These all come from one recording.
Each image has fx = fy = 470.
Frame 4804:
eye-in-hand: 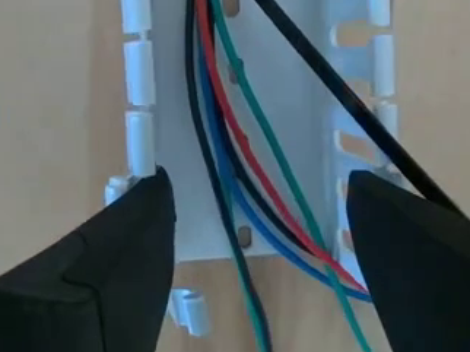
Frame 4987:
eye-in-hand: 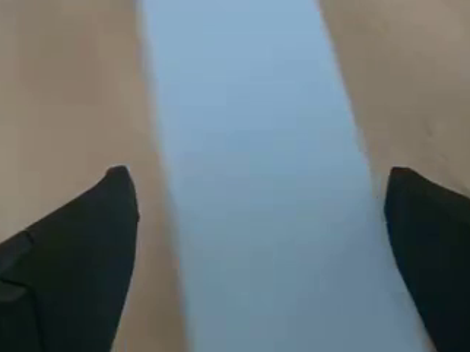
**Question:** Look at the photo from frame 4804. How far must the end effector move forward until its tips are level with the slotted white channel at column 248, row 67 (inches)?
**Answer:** 1.6 inches

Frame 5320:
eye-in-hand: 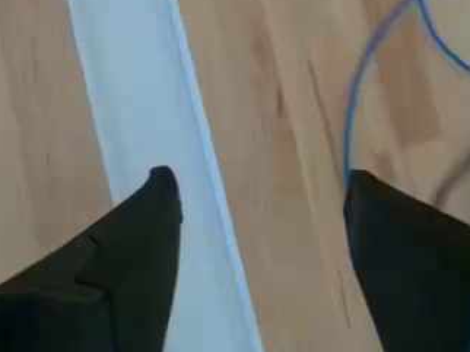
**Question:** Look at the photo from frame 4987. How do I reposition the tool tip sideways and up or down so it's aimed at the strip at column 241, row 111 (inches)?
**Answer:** left: 0.2 inches, up: 0.4 inches

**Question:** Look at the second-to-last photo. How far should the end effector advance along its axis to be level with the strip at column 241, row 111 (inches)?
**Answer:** 1.0 inches

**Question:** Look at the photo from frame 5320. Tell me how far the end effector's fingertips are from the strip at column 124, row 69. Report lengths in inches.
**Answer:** 5.4 inches

